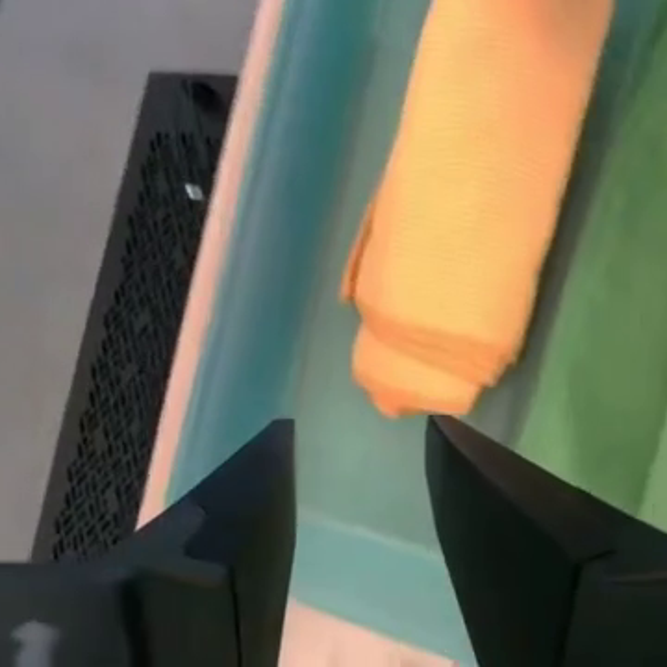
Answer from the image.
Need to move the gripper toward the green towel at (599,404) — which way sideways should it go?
right
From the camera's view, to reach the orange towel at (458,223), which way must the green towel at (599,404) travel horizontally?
left
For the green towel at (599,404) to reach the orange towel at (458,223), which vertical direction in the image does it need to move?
up
